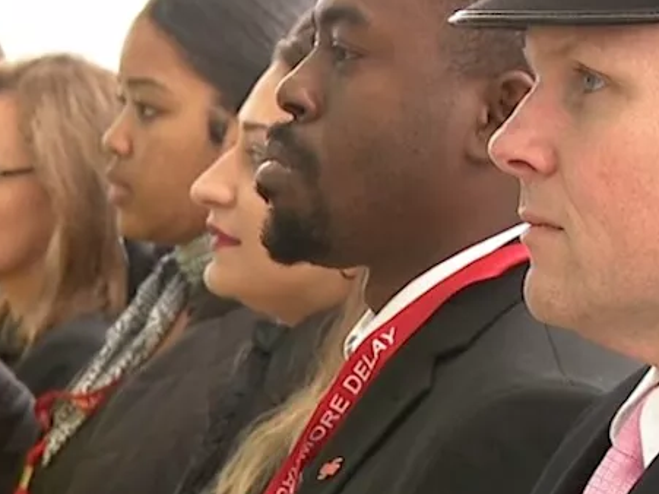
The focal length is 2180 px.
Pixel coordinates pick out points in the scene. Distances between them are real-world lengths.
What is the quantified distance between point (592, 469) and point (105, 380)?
102cm

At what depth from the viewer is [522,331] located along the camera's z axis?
1588 mm

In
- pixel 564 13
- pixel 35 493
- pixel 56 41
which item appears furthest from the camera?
pixel 56 41

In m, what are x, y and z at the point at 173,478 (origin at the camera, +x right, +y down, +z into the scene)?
(-0.16, 0.23, 2.18)

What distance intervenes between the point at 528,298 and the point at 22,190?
1.37 metres

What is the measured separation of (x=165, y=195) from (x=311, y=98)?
0.58m

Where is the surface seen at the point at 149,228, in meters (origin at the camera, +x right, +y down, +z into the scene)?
(-0.19, -0.02, 2.25)

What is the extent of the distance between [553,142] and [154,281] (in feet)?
3.70

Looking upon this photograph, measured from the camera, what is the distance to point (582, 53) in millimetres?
1222

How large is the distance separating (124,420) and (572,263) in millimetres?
1037

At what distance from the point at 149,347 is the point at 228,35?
332 millimetres

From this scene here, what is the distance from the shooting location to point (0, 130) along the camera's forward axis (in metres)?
2.61

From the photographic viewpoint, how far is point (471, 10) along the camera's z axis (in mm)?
1274

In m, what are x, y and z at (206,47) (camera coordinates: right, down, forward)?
(-0.12, -0.20, 2.20)

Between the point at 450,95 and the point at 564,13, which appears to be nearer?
the point at 564,13

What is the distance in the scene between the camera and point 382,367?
1613 mm

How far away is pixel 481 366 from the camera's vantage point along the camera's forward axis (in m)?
1.56

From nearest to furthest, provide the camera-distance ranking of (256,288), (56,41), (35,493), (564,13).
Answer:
(564,13)
(256,288)
(35,493)
(56,41)

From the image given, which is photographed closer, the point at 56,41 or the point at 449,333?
the point at 449,333

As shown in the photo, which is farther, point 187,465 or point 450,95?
point 187,465

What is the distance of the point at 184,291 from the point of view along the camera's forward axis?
2260 millimetres

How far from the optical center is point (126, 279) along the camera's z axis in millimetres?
2616

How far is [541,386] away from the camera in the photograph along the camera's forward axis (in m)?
1.53
